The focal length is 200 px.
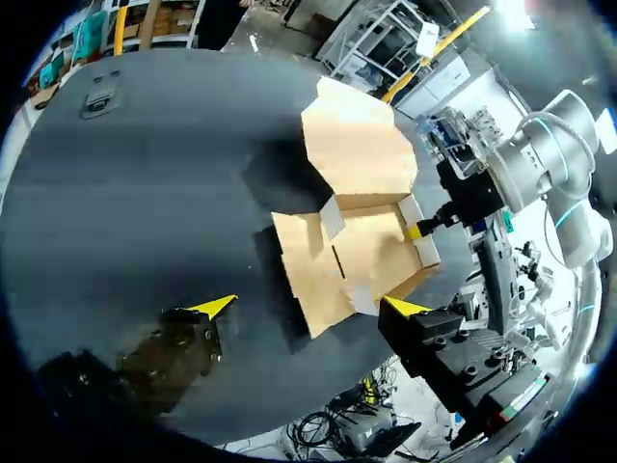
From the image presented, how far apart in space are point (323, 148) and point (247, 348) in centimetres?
22.8

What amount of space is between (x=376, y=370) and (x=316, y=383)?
4.012ft

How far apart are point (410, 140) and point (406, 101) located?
3740 mm

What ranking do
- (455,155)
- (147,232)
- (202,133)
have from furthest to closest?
(455,155), (202,133), (147,232)

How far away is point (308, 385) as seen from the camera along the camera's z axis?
0.17 metres

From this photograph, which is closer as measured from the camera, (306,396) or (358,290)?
(306,396)

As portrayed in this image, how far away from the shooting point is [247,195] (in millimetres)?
224

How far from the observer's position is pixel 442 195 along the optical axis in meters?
0.56

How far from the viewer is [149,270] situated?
142mm

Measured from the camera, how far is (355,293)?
9.21 inches

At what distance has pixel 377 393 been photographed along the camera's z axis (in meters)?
0.94

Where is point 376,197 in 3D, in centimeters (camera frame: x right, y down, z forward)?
(9.8, -4.3, 28.9)

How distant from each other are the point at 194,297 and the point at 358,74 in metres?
3.48

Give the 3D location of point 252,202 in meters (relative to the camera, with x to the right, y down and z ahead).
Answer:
(-0.066, -0.028, 0.224)

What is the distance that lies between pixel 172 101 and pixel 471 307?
2.36 m

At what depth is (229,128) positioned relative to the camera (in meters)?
0.25

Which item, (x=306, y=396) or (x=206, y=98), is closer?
(x=306, y=396)

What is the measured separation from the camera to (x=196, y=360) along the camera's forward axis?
5.7cm

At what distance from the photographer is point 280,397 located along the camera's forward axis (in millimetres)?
152

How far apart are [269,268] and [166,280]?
10.6cm

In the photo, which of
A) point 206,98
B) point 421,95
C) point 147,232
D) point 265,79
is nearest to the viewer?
point 147,232

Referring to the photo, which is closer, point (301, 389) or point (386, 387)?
point (301, 389)

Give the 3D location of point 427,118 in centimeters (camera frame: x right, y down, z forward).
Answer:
(223.4, -206.1, 300.9)
